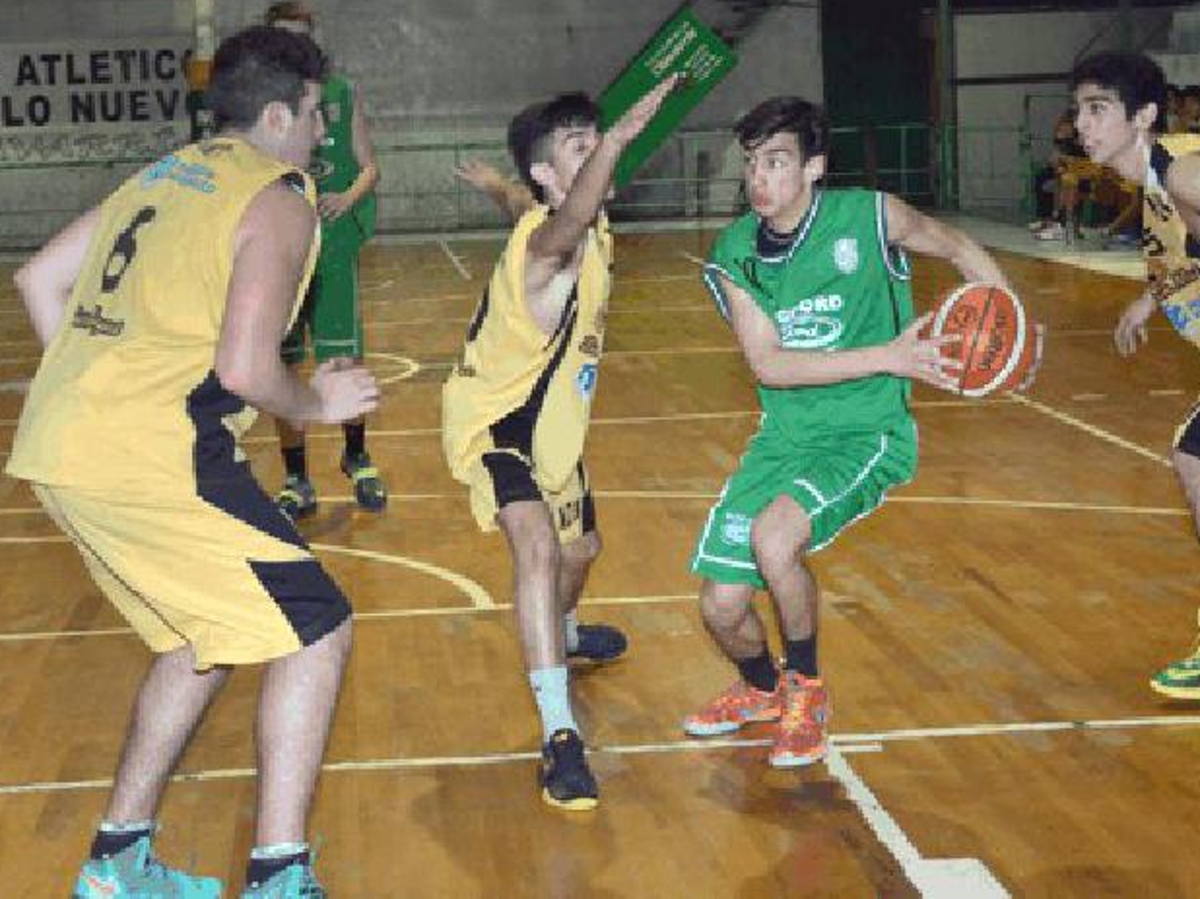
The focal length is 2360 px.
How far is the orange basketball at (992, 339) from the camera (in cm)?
515.2
